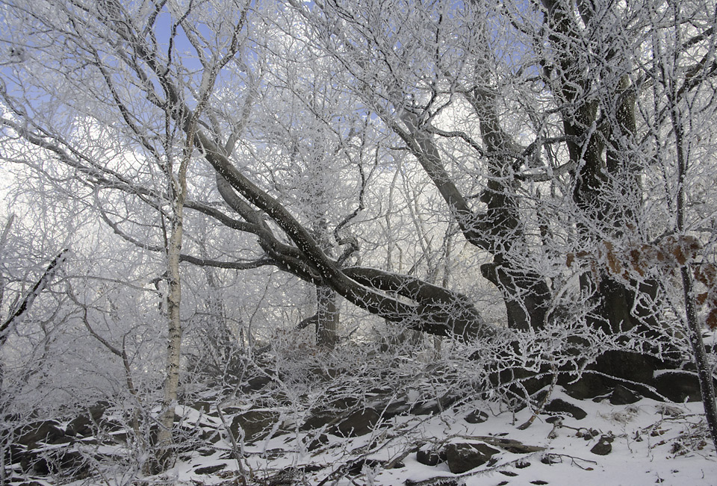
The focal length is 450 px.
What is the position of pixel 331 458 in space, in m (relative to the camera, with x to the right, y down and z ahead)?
(-0.27, 2.16, 4.50)

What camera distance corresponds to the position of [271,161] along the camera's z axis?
7.73 m

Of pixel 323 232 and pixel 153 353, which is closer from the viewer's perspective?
pixel 153 353

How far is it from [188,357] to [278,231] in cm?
323

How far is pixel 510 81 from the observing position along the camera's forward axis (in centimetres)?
453

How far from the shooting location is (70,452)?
18.8ft

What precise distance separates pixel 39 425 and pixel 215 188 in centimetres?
495

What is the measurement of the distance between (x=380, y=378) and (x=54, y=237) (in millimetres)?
4902

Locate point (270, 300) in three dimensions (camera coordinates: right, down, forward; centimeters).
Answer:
(-199, 131, 1025)

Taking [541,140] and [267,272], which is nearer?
[541,140]

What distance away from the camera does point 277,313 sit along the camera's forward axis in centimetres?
1147

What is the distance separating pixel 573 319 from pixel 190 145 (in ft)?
14.6

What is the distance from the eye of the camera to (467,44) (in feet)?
15.4

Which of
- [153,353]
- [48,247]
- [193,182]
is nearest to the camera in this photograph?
[48,247]

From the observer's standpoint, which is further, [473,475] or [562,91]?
[562,91]

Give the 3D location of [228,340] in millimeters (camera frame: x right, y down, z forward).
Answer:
(-2671, 1990, 9242)

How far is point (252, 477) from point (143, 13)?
4.85m

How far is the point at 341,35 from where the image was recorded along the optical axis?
5.04m

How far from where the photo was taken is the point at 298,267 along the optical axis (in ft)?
20.6

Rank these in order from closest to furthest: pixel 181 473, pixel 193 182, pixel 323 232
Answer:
pixel 181 473
pixel 323 232
pixel 193 182

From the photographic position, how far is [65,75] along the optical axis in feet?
15.4

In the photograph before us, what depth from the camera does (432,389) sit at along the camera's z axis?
5559mm

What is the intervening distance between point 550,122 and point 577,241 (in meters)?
1.75
